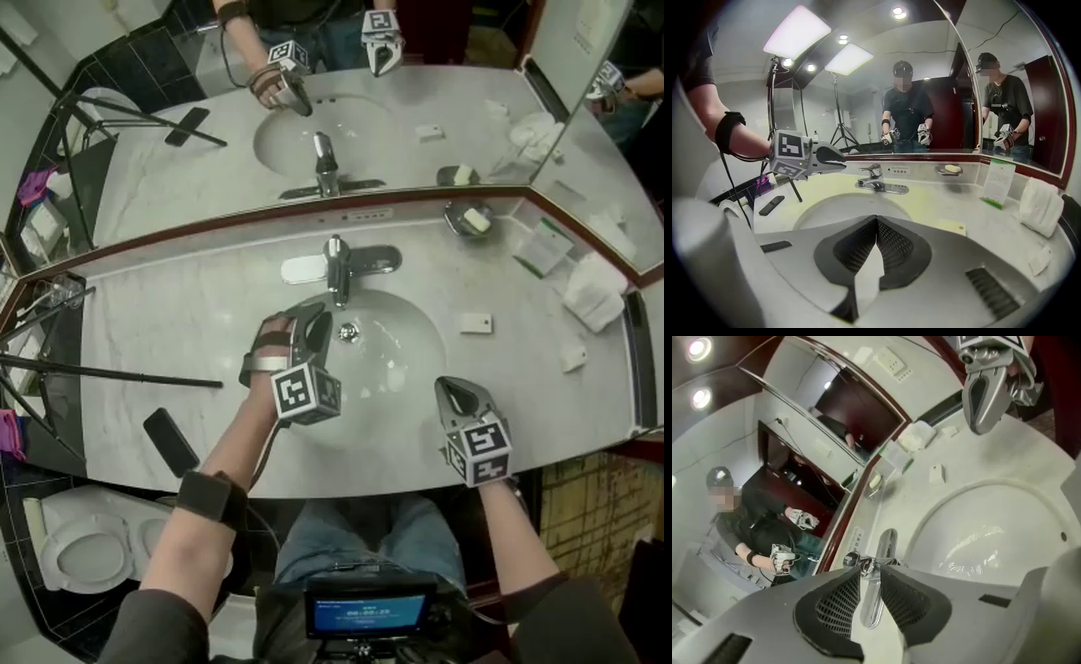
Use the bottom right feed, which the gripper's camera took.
**how much further is the surface at <950, 415> than the surface at <965, 440> from the cam**
15.9 cm

**what's the real distance the surface at <929, 435> to the faucet at <887, 544>**
52.7 cm

**Give the 3D distance separating the surface at <965, 440> and the surface at <950, 415>.**
30.2 cm

**What is the true 3D distance from the surface at <853, 557> to the surface at <944, 515>?**
22.5 cm

**How far away from the viewer does the faucet at <887, 544> sit?**
31.8 cm

**depth from camera for the surface at <975, 547>**
16.3 cm

**How far off is the surface at <975, 547> from the surface at <887, 534>?**
23.4 cm

**Could you estimate how far the surface at <887, 534> is from the camera?**
34.7 cm

